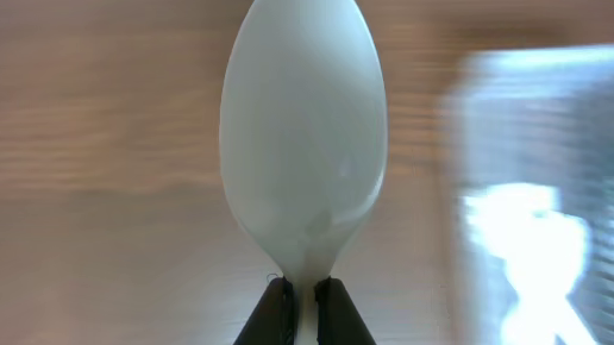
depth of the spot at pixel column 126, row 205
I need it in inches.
12.9
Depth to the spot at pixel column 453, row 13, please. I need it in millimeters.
357
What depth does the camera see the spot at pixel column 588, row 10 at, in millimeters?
366
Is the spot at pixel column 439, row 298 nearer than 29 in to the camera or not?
Yes.
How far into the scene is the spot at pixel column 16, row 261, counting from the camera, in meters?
0.320
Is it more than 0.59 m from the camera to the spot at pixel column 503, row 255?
No.
